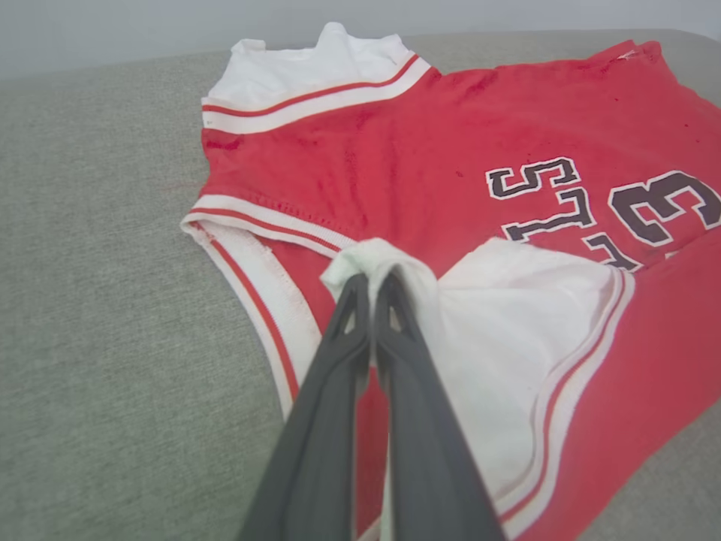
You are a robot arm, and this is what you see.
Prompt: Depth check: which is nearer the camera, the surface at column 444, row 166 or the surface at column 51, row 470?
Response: The surface at column 51, row 470, I think.

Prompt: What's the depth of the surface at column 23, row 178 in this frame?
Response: Depth: 7.9 inches.

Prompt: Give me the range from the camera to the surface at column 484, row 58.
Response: Its depth is about 12.2 inches.

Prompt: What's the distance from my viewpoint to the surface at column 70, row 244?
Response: I'd estimate 7.1 inches.

